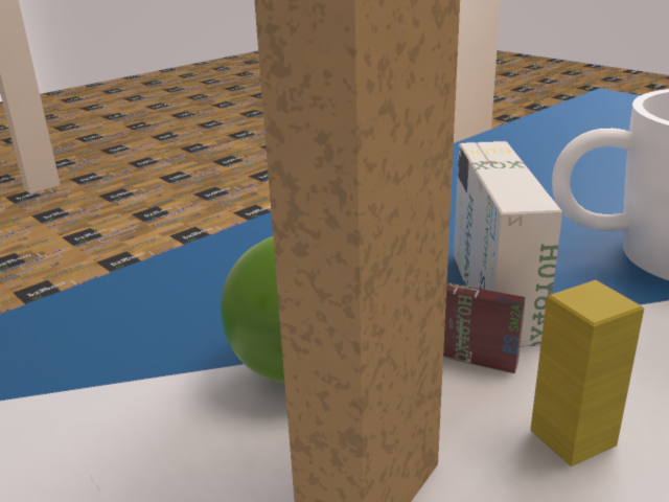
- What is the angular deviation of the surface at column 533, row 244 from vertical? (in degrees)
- ~0°
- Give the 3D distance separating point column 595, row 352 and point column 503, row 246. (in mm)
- ~79 mm
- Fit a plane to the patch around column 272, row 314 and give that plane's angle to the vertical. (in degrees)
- ~27°
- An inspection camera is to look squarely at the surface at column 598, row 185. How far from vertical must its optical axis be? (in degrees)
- ~0°
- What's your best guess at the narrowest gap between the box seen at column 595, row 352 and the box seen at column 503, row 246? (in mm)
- ~48 mm
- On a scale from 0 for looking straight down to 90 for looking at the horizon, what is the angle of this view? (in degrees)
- ~63°
